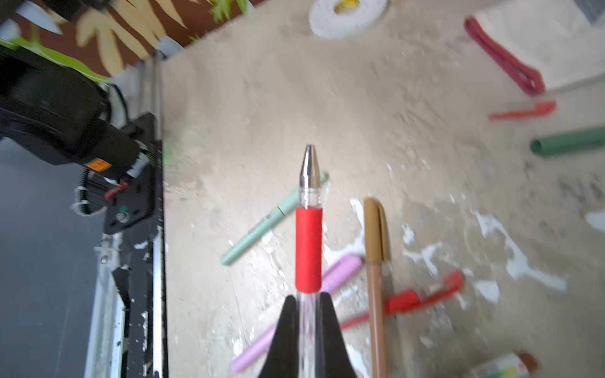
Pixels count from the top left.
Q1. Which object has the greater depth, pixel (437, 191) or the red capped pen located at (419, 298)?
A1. pixel (437, 191)

